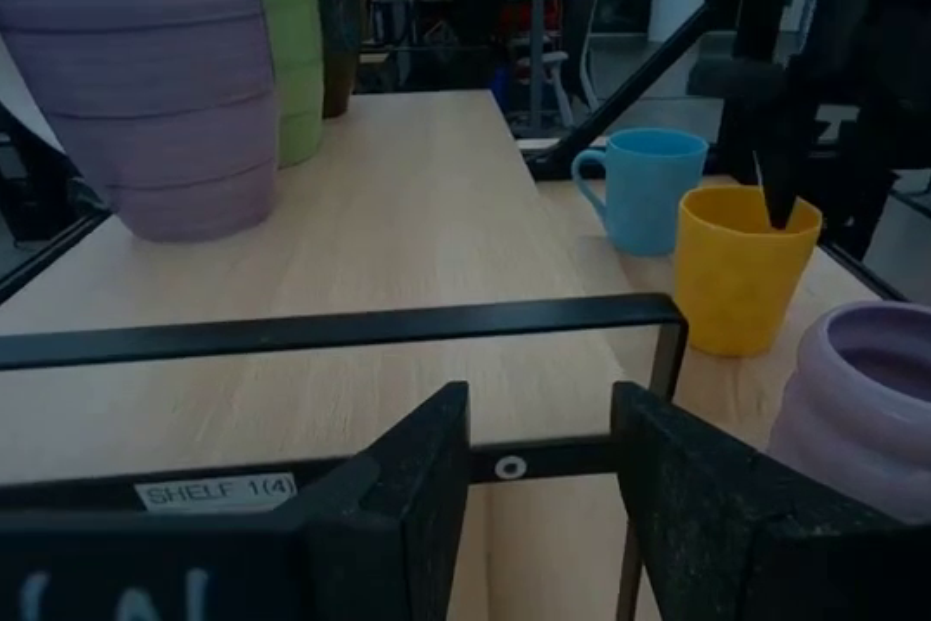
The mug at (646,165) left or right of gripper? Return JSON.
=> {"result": "right"}
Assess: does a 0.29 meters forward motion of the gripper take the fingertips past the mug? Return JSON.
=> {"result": false}
